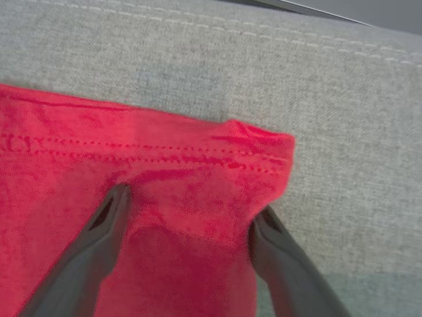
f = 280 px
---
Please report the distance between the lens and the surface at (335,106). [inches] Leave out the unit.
4.2
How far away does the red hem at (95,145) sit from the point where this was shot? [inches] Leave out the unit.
4.0
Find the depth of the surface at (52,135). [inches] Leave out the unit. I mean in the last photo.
3.9
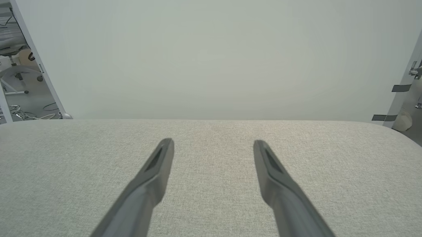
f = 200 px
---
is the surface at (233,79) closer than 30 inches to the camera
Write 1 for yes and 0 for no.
1
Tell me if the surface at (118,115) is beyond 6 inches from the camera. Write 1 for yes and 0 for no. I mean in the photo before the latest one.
0
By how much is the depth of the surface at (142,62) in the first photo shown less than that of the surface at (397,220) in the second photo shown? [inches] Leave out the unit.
4.7
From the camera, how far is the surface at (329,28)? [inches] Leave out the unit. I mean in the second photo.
20.1
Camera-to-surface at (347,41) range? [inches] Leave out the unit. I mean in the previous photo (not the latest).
4.8
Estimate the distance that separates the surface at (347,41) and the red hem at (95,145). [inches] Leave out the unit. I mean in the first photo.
4.3
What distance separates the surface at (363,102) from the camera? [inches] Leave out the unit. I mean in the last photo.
23.0
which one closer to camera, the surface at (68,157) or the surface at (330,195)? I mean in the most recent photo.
surface at (330,195)
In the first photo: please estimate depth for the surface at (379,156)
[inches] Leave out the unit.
4.1
